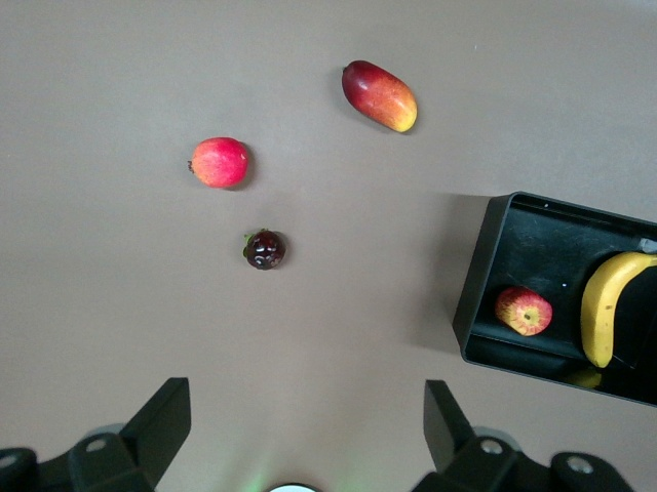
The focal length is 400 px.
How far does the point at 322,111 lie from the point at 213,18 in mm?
212

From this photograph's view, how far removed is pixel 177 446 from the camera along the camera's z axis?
137 millimetres

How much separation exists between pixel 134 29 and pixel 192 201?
27.0cm

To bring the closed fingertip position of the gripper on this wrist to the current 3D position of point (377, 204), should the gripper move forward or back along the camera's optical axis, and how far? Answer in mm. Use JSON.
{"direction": "forward", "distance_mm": 455}

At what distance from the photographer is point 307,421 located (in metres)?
0.693

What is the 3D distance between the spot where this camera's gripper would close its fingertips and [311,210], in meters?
0.480

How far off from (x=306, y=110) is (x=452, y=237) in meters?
0.298

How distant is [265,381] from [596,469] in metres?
0.642

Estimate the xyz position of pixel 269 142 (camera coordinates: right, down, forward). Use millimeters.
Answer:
(-96, -166, 612)

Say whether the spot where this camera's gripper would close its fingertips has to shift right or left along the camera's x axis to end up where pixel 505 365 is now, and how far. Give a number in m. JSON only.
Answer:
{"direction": "right", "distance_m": 0.256}

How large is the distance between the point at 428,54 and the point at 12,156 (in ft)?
2.221

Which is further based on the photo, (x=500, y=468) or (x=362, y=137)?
(x=362, y=137)

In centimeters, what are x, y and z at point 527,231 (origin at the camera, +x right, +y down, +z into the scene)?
(30.2, -3.0, 61.2)

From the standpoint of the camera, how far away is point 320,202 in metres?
0.624

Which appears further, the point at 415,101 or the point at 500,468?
the point at 415,101

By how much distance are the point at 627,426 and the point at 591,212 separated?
1.302 feet

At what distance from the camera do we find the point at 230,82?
600 millimetres

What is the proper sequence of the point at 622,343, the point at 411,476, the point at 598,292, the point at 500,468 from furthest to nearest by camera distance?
the point at 411,476, the point at 622,343, the point at 598,292, the point at 500,468

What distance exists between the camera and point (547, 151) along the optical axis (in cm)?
59.0

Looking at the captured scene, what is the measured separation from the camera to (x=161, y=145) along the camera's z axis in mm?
624

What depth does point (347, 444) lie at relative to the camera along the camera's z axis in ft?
2.283

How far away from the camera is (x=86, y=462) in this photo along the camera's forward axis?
97 mm

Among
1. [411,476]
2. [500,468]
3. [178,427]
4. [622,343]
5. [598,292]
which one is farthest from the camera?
[411,476]

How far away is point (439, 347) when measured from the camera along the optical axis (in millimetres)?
656

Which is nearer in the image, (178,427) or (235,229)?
(178,427)

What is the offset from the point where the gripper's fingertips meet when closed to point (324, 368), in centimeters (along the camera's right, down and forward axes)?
(-0.1, 13.8, 50.9)

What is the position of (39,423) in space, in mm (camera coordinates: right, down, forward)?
(-538, 320, 727)
